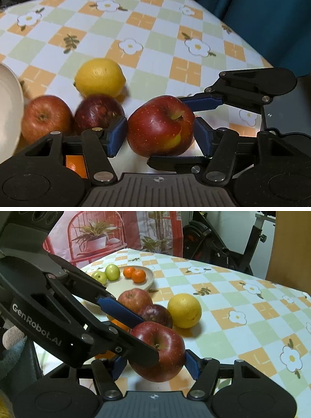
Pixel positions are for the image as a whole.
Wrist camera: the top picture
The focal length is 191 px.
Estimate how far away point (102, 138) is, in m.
0.10
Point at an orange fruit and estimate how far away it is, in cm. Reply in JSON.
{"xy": [75, 165], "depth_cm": 15.9}
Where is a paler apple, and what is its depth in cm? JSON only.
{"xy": [46, 118], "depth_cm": 15.9}
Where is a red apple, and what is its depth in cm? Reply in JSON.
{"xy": [160, 127], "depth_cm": 14.7}
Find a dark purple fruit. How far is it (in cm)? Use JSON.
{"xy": [98, 114], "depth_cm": 17.8}
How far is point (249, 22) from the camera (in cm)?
47.5
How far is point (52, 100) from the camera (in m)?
0.17
